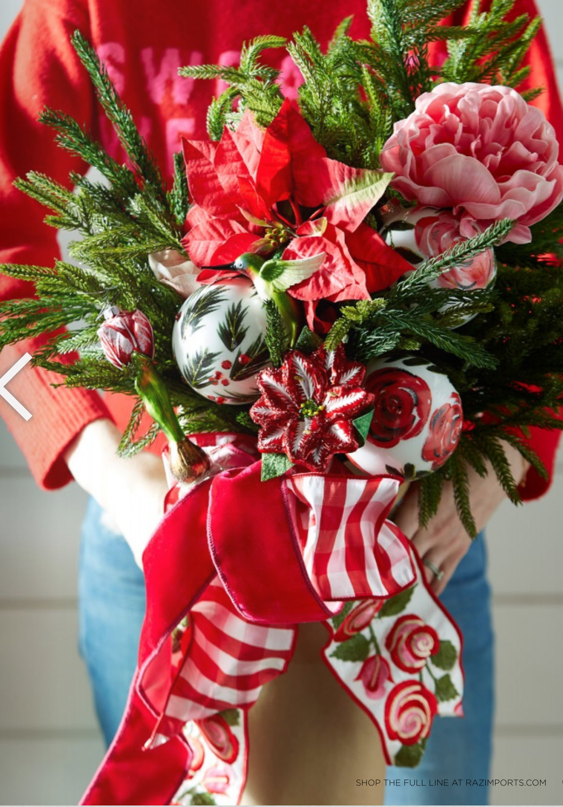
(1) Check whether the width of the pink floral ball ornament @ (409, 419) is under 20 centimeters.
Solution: Yes
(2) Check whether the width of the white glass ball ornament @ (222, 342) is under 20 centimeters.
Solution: Yes
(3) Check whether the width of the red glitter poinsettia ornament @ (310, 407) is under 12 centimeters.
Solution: Yes
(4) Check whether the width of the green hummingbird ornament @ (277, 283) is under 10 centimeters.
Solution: Yes
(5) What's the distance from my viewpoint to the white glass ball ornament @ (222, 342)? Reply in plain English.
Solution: That's 84.4 centimeters.
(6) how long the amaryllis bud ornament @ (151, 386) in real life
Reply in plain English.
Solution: Roughly 14.7 centimeters at its longest.
